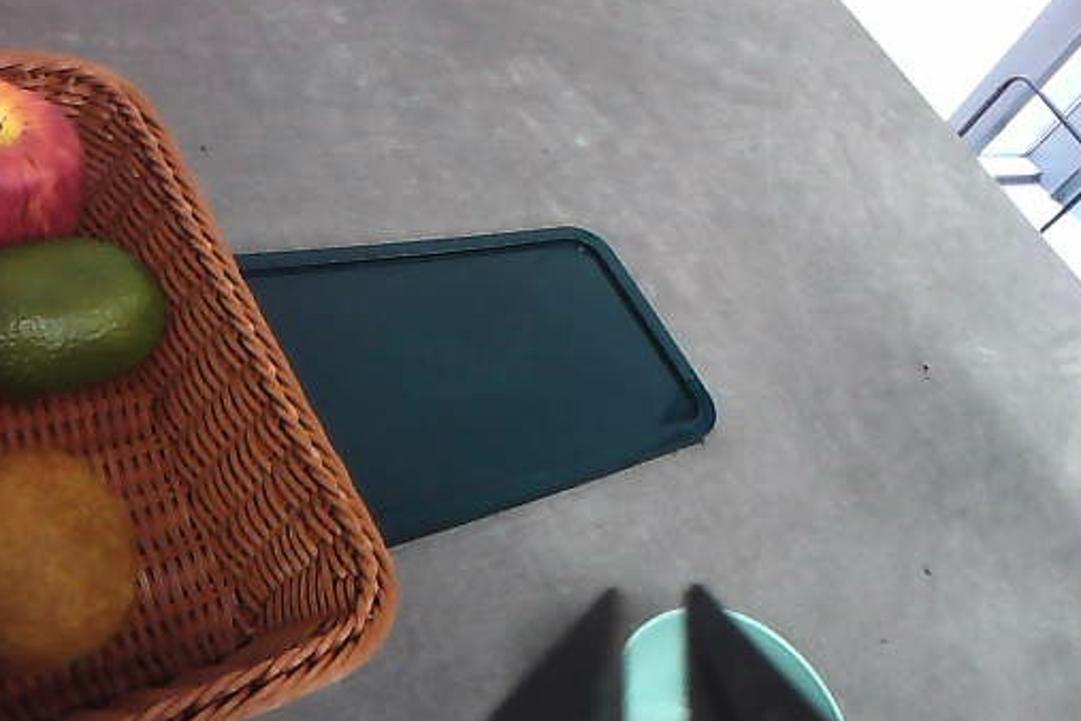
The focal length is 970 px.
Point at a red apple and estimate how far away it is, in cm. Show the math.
Pixel: (24, 173)
Endpoints: (22, 90), (22, 239)
Size in pixels = 239 - 90 = 149 px
True size ≈ 5.9 cm
Distance = focal length · true size / size in pixels = 970 · 5.9 / 149 = 38.4 cm
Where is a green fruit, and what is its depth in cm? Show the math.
Pixel: (60, 316)
Endpoints: (50, 242), (68, 388)
Size in pixels = √((68 - 50)² + (388 - 242)²) = 147 px
True size ≈ 5.4 cm
Distance = focal length · true size / size in pixels = 970 · 5.4 / 147 = 35.6 cm
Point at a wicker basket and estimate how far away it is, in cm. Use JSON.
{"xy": [269, 574], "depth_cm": 35.7}
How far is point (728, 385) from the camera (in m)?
0.608
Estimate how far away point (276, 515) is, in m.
0.356
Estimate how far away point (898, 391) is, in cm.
70.1
